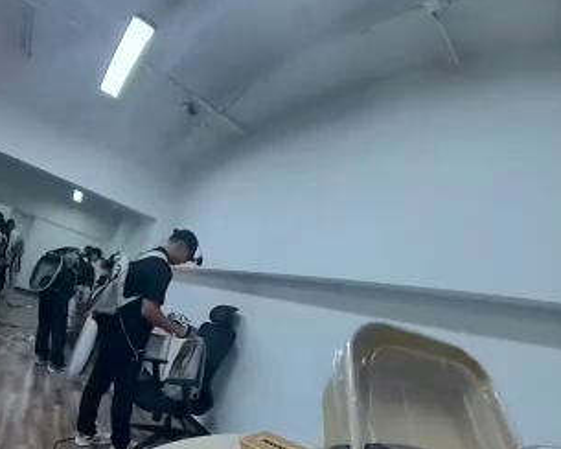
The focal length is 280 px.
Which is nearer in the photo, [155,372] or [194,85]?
[155,372]

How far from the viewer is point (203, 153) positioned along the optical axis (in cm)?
394.0

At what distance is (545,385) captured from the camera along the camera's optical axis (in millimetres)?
645

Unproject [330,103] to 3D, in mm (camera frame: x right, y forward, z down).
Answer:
(375, 2353, -1019)

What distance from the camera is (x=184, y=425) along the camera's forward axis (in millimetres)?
1751

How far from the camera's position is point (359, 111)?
6.672ft

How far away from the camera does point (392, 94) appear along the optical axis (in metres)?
1.876

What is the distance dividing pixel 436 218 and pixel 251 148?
217.2cm

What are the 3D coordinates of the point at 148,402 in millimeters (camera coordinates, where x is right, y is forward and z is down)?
(-957, 1589, 1104)

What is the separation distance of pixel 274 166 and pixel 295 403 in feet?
6.161

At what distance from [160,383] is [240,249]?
1.204 m

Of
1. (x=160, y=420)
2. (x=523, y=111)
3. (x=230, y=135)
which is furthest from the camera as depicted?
(x=230, y=135)

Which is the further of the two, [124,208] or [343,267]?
[124,208]

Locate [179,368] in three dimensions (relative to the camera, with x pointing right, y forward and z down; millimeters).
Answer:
(-733, 1722, 927)

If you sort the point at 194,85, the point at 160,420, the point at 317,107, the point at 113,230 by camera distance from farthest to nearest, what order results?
the point at 113,230 > the point at 194,85 > the point at 317,107 > the point at 160,420

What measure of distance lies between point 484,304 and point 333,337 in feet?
2.790

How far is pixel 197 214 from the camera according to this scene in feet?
10.633

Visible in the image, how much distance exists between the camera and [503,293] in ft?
2.787

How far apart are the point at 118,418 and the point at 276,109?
2857mm

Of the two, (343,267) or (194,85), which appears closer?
(343,267)

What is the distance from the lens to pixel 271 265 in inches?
76.28

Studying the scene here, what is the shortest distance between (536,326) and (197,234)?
2958 millimetres

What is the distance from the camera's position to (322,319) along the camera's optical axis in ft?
5.241
